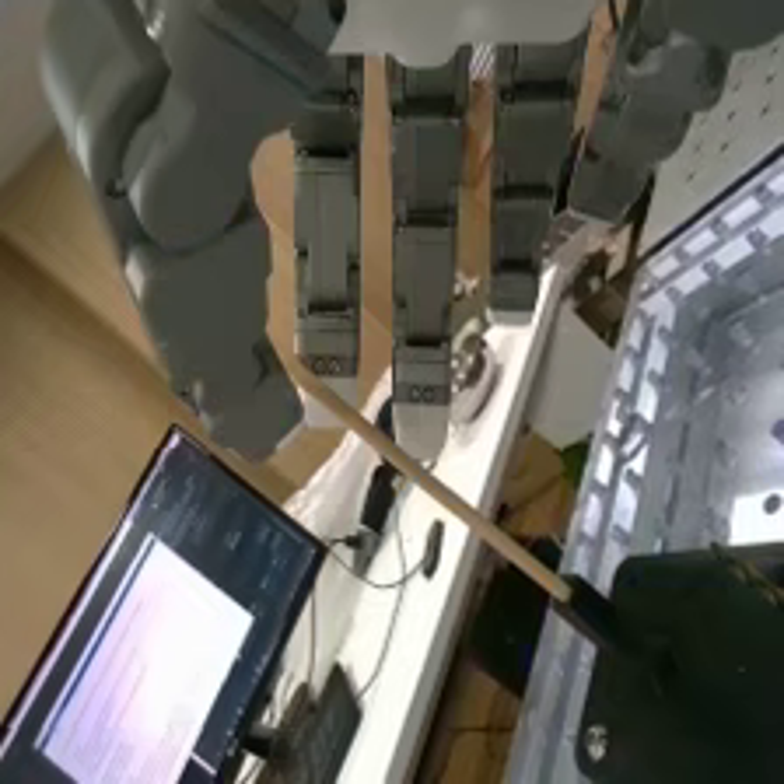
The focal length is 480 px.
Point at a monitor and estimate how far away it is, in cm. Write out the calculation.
Position in the image: (176, 638)
Opposite edges: (78, 599), (260, 702)
Size in the image = sqrt((260 - 78)^2 + (702 - 599)^2) = 209 px
Actual size: about 32.2 cm
Distance from the camera = focal length * actual size / size in the image = 480 * 32.2 / 209 = 74.0 cm
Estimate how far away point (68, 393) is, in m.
2.347
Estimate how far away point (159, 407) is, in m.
2.442
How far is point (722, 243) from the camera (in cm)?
27.0
